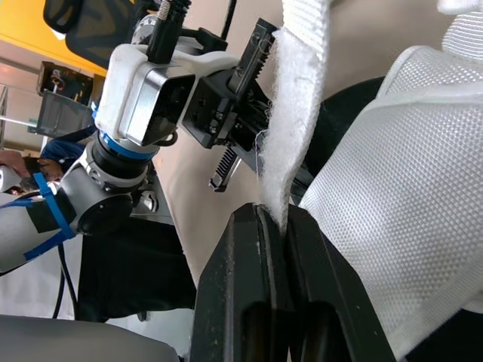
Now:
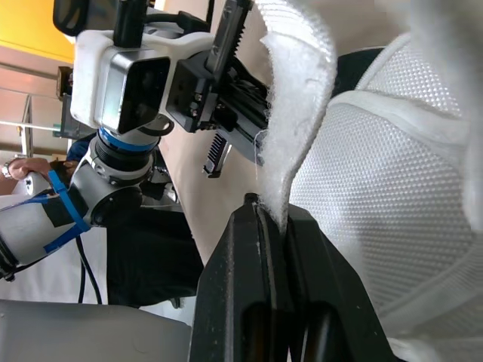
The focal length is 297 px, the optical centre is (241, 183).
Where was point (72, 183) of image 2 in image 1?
[60, 187]
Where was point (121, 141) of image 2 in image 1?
[123, 147]
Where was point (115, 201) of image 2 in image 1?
[106, 209]
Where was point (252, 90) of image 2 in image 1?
hidden
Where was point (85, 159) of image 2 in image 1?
[79, 162]
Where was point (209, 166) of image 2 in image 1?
[216, 180]
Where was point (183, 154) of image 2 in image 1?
[179, 166]
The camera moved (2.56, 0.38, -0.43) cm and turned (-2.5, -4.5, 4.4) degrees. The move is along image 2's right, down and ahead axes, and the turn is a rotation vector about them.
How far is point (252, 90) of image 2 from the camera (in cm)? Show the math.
Same point in image 1: hidden, so can't triangulate
Estimated depth ≈ 19.0 cm
